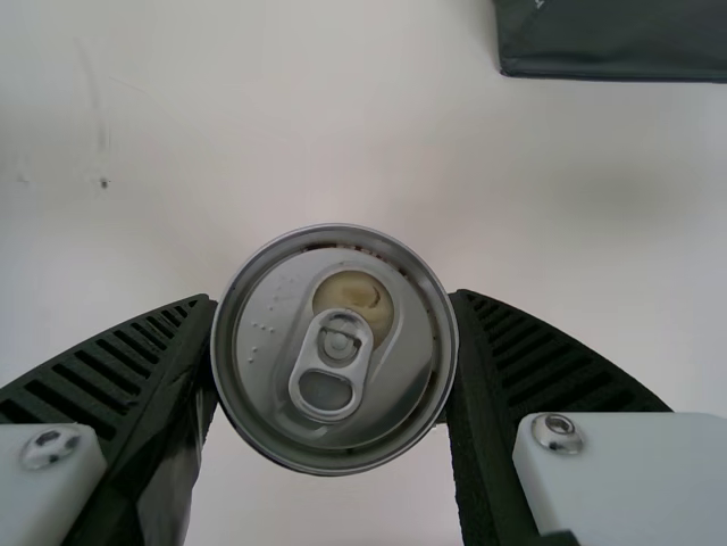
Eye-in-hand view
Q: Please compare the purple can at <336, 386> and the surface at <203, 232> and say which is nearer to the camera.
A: The purple can at <336, 386>.
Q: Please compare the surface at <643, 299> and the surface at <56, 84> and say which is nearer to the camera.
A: The surface at <56, 84>.
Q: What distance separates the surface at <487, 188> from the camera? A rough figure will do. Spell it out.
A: Four hundred five millimetres.
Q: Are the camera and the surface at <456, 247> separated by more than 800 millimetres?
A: No.
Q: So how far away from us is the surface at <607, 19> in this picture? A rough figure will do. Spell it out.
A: Three hundred eighty-seven millimetres.
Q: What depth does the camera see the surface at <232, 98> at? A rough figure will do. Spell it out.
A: Three hundred seventy-five millimetres.
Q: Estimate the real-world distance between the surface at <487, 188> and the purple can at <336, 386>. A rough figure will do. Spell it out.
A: Three hundred forty-three millimetres.
